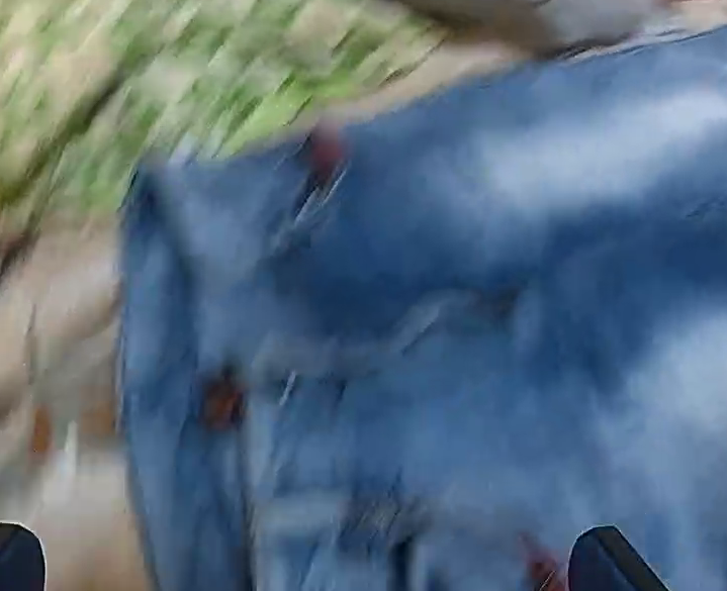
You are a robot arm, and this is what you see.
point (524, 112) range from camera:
41 cm
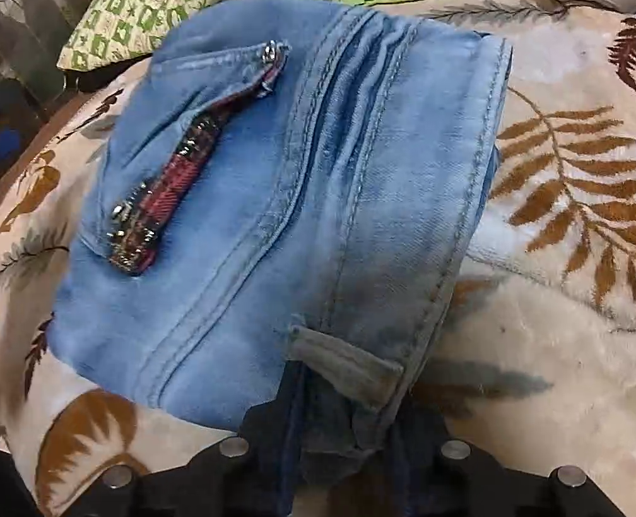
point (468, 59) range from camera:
12 cm
